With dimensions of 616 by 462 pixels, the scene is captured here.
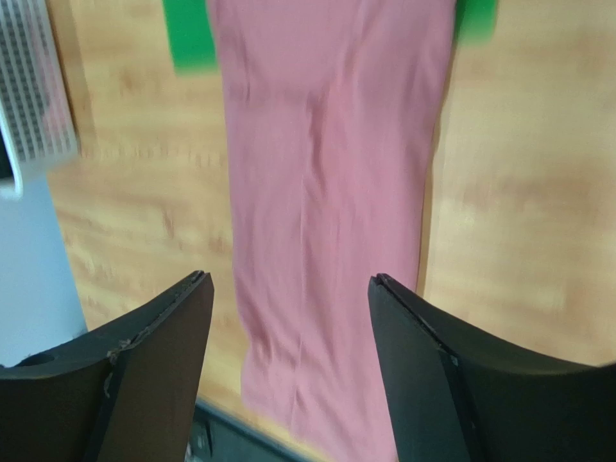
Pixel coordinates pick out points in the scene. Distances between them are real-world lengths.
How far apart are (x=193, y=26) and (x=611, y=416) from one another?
0.435 m

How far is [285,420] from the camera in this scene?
530mm

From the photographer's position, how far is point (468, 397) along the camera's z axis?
0.218 feet

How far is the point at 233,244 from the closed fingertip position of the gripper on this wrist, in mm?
328

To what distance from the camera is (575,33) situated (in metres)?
0.241

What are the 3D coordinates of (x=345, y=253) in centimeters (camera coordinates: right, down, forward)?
(3.4, 2.0, 38.4)

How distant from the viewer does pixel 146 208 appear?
54.2cm

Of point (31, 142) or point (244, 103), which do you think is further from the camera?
point (31, 142)

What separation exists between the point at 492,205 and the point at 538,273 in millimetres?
58

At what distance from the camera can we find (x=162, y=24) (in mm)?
415

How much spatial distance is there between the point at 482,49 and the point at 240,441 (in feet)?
1.927

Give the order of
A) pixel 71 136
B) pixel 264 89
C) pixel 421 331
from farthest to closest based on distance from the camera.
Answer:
1. pixel 71 136
2. pixel 264 89
3. pixel 421 331

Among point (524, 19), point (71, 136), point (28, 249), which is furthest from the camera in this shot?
point (28, 249)

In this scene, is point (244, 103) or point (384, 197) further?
point (244, 103)

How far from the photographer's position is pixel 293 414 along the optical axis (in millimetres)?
516

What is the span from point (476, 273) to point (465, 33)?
0.171 meters

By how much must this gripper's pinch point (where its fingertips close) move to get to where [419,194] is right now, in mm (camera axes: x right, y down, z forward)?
(94, -45, 177)

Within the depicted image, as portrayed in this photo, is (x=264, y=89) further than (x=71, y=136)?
No

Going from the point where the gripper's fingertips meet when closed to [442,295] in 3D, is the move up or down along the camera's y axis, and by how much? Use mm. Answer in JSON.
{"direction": "down", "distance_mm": 36}

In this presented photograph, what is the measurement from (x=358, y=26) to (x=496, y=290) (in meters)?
0.223

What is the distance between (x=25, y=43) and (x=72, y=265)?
0.398 m

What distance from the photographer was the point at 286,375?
0.497 metres

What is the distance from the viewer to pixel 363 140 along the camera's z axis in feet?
1.103

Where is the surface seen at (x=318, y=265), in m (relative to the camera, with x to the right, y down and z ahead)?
(0.010, 0.034, 0.409)

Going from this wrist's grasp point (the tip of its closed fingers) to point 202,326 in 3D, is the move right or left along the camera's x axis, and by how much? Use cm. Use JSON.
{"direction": "left", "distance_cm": 2.8}

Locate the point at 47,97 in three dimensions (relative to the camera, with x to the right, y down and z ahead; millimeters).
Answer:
(-343, -176, 524)

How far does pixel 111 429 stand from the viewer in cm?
6.9
